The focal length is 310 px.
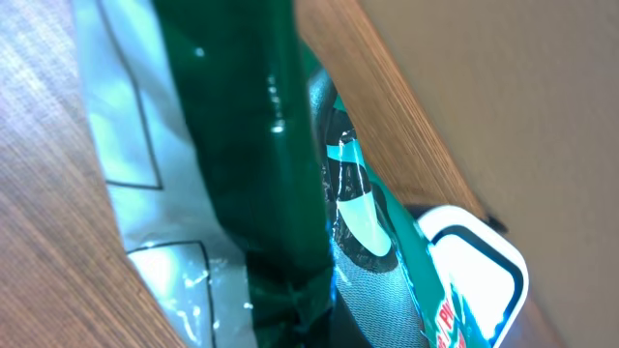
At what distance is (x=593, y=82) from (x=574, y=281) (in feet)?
0.62

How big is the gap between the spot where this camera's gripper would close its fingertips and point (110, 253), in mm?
122

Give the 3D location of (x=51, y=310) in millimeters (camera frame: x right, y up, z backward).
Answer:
(-121, -65, -148)

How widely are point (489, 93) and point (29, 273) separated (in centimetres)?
31.1

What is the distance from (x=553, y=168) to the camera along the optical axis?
239 mm

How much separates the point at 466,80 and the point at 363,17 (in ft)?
0.34

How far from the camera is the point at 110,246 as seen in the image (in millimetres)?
163

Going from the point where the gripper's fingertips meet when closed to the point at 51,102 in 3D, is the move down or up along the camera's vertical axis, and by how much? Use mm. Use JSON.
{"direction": "up", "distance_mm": 71}

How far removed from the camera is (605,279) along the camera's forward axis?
25.8 cm

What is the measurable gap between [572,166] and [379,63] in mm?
167

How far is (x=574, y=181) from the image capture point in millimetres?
233

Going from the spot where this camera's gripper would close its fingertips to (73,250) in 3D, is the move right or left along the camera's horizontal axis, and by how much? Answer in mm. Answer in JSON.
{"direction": "left", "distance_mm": 116}

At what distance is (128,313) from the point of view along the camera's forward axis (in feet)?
0.53

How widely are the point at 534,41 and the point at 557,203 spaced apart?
0.13 m

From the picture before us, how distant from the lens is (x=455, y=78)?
0.845 feet

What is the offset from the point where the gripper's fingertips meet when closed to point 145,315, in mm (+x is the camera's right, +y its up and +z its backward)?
(-85, -41, -70)

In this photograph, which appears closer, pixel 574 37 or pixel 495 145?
pixel 574 37

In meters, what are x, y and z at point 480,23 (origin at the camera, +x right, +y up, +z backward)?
(0.124, 0.107, -0.222)

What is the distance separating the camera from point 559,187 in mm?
244

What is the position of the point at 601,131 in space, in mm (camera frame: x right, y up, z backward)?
(194, 27, -204)

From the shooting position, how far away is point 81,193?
16.1cm

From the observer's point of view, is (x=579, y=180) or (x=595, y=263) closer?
(x=579, y=180)

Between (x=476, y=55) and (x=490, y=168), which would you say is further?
(x=490, y=168)

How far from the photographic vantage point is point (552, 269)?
0.29 meters

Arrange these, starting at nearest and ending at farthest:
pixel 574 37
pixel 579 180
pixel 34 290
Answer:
pixel 34 290 → pixel 574 37 → pixel 579 180

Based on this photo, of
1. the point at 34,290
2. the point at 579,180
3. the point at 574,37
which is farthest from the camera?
the point at 579,180

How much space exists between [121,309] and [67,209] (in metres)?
0.06
